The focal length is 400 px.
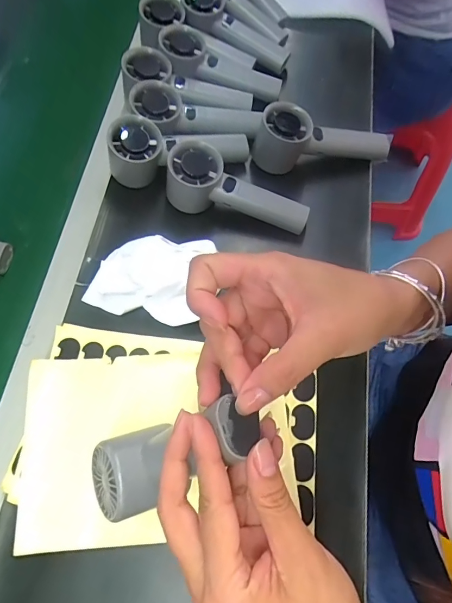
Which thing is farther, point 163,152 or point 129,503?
point 163,152

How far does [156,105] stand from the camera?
0.447 metres

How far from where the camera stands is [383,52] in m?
0.643

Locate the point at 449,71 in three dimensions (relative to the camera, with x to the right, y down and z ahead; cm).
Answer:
(42.6, -43.9, 75.4)

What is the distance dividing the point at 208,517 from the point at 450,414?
0.583 feet

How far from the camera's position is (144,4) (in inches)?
19.29

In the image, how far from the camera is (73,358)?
362 mm

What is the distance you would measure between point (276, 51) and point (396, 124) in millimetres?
502

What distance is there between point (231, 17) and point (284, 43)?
8.1 cm

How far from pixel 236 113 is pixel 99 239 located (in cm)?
21.9

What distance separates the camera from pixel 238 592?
0.551 feet

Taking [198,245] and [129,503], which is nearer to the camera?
[129,503]

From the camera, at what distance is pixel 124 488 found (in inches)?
10.41

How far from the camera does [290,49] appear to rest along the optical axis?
56.3 cm

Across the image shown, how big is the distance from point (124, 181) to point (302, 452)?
34.1cm

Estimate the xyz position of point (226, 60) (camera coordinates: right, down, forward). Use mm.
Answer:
(0, -307, 504)

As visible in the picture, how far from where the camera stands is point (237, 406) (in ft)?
0.650

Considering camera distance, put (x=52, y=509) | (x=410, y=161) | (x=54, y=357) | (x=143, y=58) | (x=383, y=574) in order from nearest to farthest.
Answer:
(x=52, y=509) → (x=54, y=357) → (x=383, y=574) → (x=143, y=58) → (x=410, y=161)

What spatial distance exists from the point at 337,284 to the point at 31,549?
11.89 inches

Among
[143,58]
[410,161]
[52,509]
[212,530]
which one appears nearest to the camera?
[212,530]

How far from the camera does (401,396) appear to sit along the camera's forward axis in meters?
0.392

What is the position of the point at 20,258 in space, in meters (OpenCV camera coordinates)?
(-0.221, -0.047, 0.427)

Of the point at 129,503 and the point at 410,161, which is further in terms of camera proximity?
the point at 410,161
